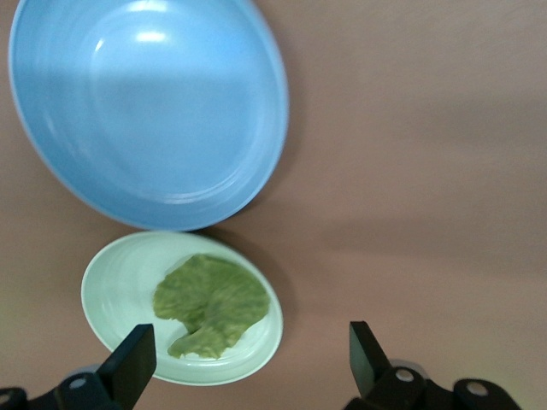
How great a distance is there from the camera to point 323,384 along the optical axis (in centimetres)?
38.1

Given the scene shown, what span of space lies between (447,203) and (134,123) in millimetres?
264

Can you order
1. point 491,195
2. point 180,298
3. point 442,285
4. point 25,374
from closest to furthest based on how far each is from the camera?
point 491,195
point 442,285
point 180,298
point 25,374

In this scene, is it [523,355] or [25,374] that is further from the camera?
[25,374]

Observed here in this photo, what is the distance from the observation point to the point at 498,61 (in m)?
0.225

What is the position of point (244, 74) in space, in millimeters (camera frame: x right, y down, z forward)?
(-23, -95, 239)

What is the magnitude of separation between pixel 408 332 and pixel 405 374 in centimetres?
26.2

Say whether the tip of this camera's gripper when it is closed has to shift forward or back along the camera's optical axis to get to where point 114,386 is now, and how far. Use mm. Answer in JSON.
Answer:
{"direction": "back", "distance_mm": 52}

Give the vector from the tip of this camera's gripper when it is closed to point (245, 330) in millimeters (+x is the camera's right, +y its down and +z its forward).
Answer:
(-19, 67, 172)

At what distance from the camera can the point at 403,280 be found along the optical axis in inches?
12.15

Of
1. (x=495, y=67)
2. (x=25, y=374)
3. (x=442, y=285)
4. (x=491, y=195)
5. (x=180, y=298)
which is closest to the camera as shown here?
(x=495, y=67)

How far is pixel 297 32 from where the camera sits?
22.8 centimetres

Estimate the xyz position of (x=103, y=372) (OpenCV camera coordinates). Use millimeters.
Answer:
(-59, 58, 113)

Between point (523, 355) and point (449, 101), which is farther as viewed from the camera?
point (523, 355)

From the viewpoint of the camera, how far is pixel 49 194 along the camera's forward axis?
303mm

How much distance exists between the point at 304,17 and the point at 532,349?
0.378 m

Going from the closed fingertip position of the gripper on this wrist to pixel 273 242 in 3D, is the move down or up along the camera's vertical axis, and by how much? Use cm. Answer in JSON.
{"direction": "up", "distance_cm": 2.7}

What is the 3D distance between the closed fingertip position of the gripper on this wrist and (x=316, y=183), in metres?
0.143

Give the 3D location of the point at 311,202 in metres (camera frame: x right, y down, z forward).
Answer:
(0.031, -0.004, 0.282)

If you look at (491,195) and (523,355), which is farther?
(523,355)

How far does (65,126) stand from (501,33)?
32.5 centimetres

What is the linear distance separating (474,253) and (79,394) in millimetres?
303

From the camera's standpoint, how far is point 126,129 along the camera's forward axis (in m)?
0.268

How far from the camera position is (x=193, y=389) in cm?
40.6

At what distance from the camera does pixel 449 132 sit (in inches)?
9.75

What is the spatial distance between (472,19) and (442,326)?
0.888 feet

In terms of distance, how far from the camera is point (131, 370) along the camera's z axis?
4.86 inches
